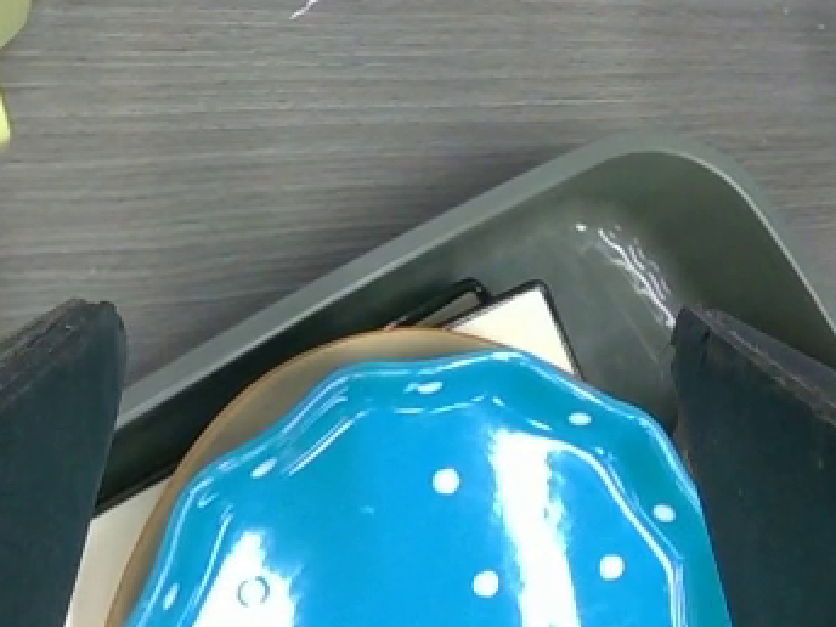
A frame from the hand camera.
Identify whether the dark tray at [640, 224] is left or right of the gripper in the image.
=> right
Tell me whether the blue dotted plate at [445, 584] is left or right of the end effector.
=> right
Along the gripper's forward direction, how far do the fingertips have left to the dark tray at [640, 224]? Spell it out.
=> sixteen centimetres
